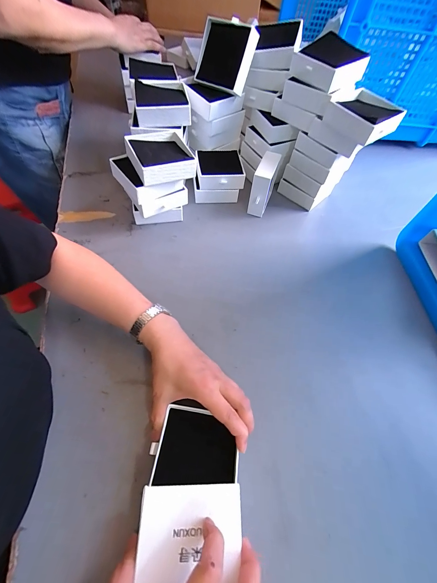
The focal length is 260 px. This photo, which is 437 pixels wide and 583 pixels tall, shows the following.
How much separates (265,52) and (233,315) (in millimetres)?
451

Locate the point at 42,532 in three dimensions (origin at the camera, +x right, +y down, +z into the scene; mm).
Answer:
(-175, 239, 257)

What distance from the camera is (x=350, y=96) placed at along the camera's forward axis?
17.64 inches

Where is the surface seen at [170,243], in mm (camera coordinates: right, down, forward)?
(-89, -89, 479)

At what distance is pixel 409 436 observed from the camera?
1.086 feet

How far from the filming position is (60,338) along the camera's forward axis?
0.362m

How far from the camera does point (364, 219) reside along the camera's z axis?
0.574 m

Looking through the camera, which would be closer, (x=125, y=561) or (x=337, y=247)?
(x=125, y=561)

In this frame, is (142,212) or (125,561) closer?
(125,561)

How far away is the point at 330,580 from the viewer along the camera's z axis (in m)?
0.253

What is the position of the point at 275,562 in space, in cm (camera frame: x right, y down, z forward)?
(5.7, 27.1, 25.9)

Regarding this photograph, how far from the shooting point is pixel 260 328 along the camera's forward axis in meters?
0.395

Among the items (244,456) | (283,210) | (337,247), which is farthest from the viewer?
(283,210)

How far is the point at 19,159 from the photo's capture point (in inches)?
24.85

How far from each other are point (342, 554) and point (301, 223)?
488mm

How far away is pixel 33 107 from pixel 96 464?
2.471ft

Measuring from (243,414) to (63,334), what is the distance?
27.0 centimetres

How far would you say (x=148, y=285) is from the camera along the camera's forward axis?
41.8cm

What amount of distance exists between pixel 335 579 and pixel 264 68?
71.8cm

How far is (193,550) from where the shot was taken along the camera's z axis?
0.748 feet

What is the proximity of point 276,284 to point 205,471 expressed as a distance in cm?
28.1

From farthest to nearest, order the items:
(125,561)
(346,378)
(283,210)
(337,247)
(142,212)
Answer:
(283,210), (337,247), (142,212), (346,378), (125,561)

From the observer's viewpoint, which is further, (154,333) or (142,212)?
(142,212)
